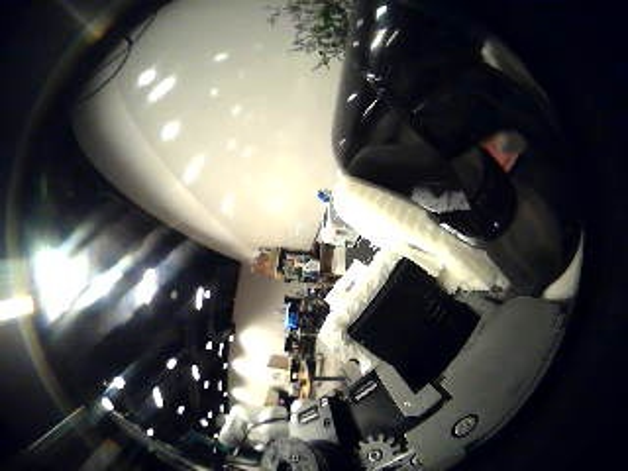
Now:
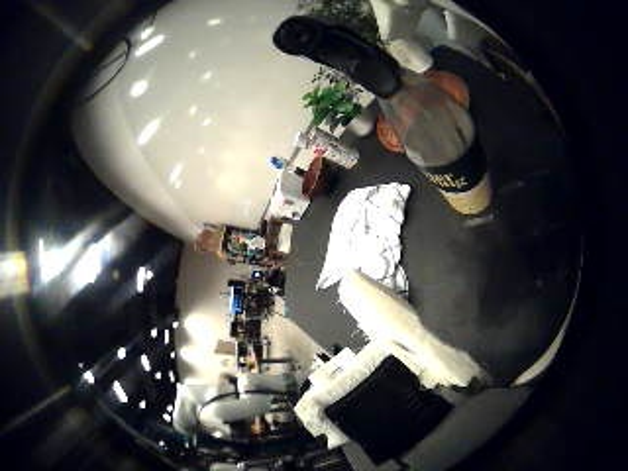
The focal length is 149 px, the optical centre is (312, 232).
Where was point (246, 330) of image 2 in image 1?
[300, 346]
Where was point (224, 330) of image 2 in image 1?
[279, 347]
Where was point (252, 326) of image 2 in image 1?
[306, 342]
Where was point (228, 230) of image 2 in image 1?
[283, 253]
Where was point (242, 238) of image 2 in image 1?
[297, 261]
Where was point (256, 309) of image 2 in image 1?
[311, 326]
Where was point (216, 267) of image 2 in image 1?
[273, 289]
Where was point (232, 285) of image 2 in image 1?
[288, 303]
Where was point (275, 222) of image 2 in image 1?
[328, 245]
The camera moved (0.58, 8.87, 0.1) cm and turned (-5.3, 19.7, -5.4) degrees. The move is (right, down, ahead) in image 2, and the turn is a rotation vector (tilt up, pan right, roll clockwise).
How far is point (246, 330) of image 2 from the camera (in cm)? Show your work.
Same point in image 1: (300, 346)
Lens distortion: too large to triangulate
Estimated depth ≈ 465.0 cm
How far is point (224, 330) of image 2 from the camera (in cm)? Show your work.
Same point in image 1: (279, 347)
Lens distortion: too large to triangulate
Estimated depth ≈ 453.1 cm
